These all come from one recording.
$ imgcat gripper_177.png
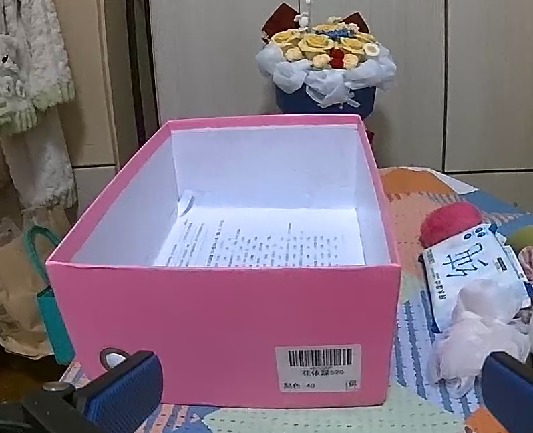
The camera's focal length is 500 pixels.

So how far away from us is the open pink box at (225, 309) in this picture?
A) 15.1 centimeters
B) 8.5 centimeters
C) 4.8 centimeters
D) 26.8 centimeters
D

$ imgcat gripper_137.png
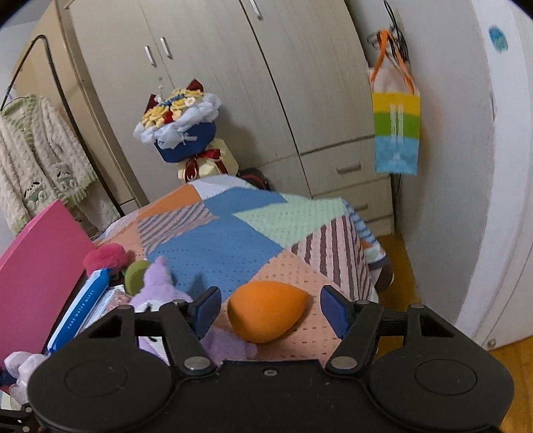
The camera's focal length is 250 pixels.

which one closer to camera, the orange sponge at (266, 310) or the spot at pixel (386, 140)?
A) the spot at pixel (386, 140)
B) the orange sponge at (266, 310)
B

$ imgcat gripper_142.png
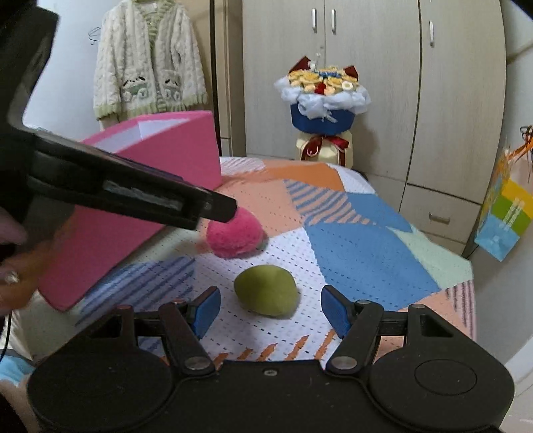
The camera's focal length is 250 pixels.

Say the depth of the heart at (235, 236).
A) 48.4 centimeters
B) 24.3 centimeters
B

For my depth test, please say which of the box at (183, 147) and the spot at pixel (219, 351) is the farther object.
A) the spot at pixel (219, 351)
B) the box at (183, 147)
B

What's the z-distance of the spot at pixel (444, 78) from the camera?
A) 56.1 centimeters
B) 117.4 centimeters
A

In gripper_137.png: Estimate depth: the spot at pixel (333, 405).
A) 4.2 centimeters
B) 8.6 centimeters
A

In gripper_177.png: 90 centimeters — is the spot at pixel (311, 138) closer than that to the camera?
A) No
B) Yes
B

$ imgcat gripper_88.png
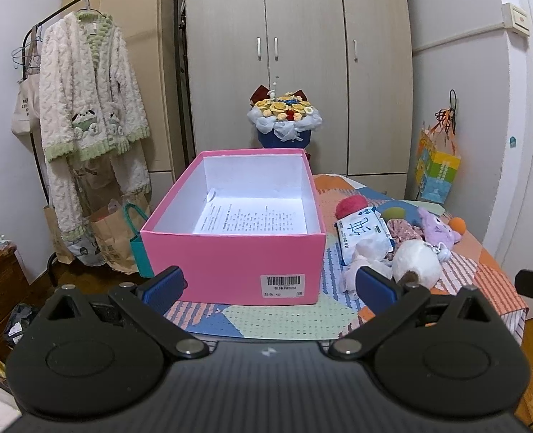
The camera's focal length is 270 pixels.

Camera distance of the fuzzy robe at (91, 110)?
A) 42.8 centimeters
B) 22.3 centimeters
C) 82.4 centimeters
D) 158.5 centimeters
C

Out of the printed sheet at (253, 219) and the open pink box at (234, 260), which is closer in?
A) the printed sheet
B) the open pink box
B

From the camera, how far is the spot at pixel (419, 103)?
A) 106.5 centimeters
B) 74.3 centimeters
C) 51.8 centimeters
A

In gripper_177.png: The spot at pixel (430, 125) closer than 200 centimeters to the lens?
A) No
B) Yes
B

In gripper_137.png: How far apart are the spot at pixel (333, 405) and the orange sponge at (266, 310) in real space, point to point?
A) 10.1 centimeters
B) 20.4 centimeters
A

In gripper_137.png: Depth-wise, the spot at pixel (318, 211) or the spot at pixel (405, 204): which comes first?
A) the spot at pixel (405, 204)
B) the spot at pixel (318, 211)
B

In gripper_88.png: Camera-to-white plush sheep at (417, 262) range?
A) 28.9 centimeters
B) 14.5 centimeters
A

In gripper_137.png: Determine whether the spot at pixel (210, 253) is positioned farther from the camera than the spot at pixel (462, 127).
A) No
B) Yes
A

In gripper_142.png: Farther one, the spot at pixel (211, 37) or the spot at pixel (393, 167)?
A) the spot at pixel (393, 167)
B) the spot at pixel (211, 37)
A

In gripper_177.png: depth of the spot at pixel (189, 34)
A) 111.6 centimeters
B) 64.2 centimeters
A

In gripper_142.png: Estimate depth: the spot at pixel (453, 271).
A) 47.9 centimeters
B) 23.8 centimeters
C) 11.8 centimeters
B

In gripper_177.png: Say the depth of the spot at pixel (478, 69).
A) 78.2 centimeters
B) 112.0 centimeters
B

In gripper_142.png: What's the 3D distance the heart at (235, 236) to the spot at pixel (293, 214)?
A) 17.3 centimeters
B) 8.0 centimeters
B

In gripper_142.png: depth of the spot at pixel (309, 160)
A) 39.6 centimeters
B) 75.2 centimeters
B

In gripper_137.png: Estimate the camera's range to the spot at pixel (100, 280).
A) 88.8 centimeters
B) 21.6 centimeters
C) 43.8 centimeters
B

